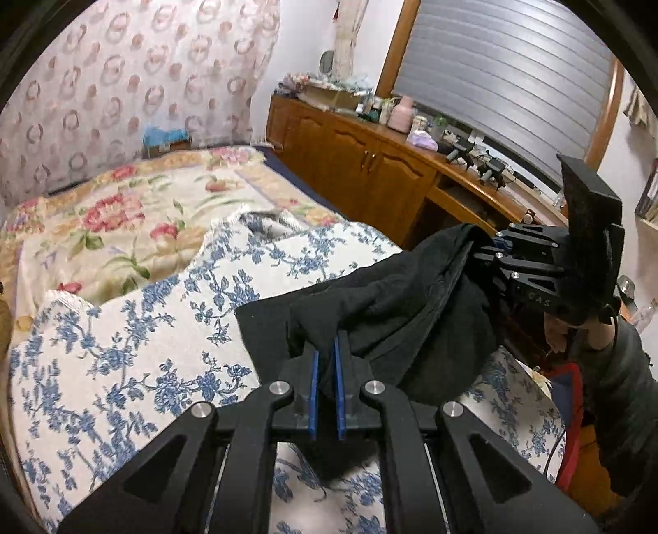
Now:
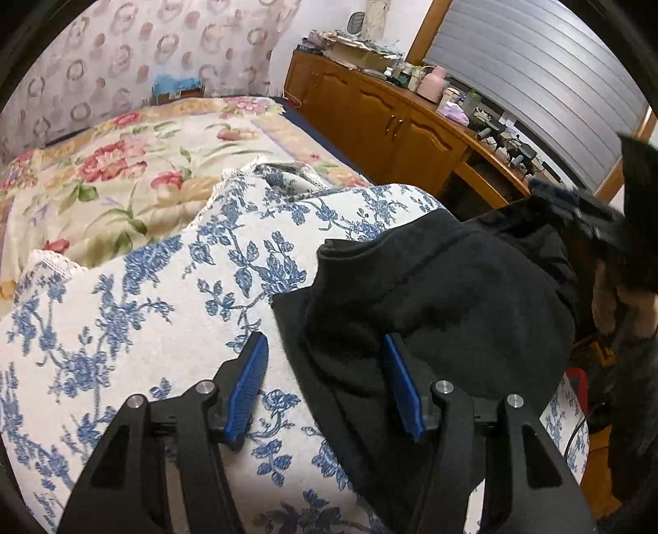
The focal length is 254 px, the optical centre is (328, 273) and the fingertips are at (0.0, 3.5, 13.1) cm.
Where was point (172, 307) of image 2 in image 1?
[174, 318]
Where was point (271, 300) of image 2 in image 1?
[235, 312]
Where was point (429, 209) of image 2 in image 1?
[367, 240]
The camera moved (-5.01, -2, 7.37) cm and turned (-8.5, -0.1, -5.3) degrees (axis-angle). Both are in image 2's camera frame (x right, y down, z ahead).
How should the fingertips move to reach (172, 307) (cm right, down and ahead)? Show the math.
Same point in image 1: (174, 318)
Lens distortion: large, but it mostly cancels out here
Corrected for the turn = (174, 318) rotated by (8.5, 0.1, 5.3) degrees = (175, 266)
Shift in y = 266 - 307 = -41 px
Pixels from centre = 266 - 273 = -7 px
Depth = (focal length * move down - pixels from centre * move ahead) / shift = (254 * (-2) - (-7) * 7.37) / (-41) = (-508 - (-51.59)) / (-41) = -456.41 / (-41) = 11.1 cm
Right of the camera: about -8.0 cm
Down from the camera: about 1.7 cm
From the fingertips = (right, down, depth) - fingertips = (-8.0, 1.7, 11.1) - (0.0, 3.5, 13.1) = (-8.0, -1.8, -2.0) cm
Would closing now pinch that exact spot? no
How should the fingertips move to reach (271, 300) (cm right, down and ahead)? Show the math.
Same point in image 1: (235, 312)
Lens distortion: too large to triangulate
Depth: about 14.0 cm
Right of the camera = (x - centre x) * depth / focal length = (271 - 328) * 14.0 / 254 = -3.1 cm
Down from the camera = (y - centre y) * depth / focal length = (300 - 273) * 14.0 / 254 = 1.5 cm
From the fingertips = (right, down, depth) - fingertips = (-3.1, 1.5, 14.0) - (0.0, 3.5, 13.1) = (-3.1, -2.0, 0.9) cm
Would closing now pinch that exact spot? maybe
